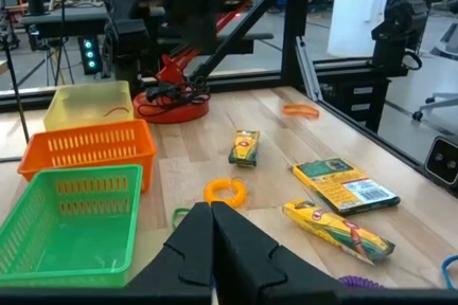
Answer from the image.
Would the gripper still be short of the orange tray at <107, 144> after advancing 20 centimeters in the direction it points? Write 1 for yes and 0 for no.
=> 1
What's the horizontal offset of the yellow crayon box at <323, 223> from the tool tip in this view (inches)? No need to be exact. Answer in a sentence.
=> With respect to the gripper tips, the lateral displacement of the yellow crayon box at <323, 223> is 5 inches right.
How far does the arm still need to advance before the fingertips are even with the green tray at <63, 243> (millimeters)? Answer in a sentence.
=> The axial distance from the jaws to the green tray at <63, 243> is 197 millimeters.
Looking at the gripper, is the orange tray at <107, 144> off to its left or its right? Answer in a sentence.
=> The orange tray at <107, 144> is positioned to the gripper's left.
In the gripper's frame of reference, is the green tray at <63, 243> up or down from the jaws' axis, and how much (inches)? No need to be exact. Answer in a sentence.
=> The TCP, moving up or down in gripper coordinates to center on the green tray at <63, 243>, needs to go 6 inches down.
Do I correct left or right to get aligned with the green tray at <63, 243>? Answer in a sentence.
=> The lateral correction needed for the green tray at <63, 243> is to the left.
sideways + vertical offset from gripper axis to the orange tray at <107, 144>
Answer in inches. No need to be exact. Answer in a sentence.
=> In the gripper's own frame, pointing the fingers straight at the orange tray at <107, 144> calls for a shift of 4 inches left and 4 inches down.
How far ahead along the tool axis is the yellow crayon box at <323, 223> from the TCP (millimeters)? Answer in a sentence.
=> To be level with the yellow crayon box at <323, 223>, the gripper must still advance 180 millimeters.
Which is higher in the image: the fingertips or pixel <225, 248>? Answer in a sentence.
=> In the image, the fingertips appear higher than pixel <225, 248>.
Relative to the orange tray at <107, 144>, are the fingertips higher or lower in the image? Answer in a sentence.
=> In the image, the fingertips appear lower than the orange tray at <107, 144>.
